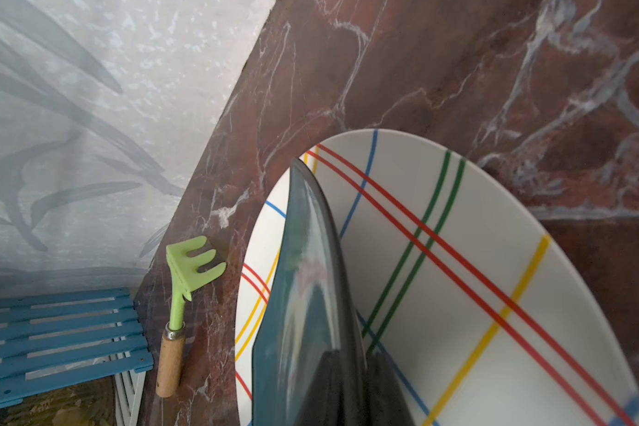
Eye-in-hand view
What lateral correction lines the TCP up with the plate at <477, 307>?
0.049 metres right
find the forward offset of the plate at <477, 307> from the fingertips along the gripper's pointing direction
0.029 metres
